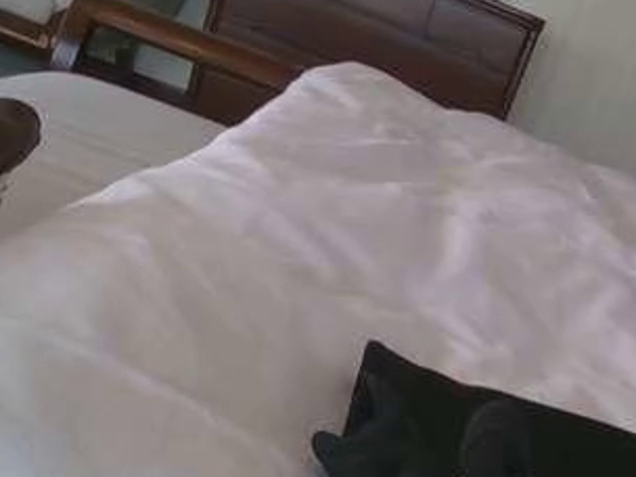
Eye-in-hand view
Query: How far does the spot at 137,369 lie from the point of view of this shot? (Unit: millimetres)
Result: 307
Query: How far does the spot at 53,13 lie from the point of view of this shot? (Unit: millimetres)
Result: 2898
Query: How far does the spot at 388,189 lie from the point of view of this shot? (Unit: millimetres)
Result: 786
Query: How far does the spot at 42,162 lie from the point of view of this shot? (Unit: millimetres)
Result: 1106
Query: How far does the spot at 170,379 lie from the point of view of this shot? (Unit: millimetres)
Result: 312
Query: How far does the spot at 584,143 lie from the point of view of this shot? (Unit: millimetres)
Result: 3498
